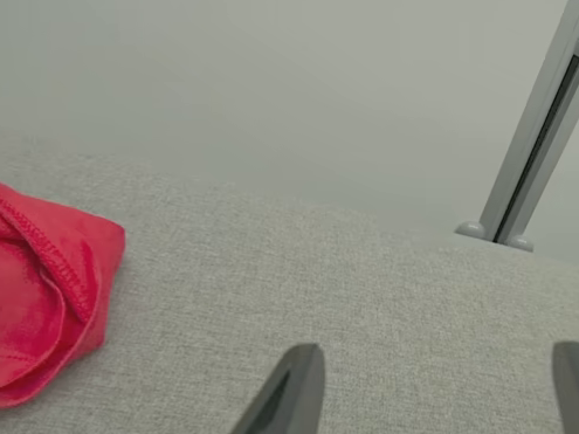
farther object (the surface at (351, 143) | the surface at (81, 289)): surface at (351, 143)
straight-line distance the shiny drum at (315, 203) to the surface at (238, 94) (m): No shiny drum in this image.
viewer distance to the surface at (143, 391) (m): 0.217
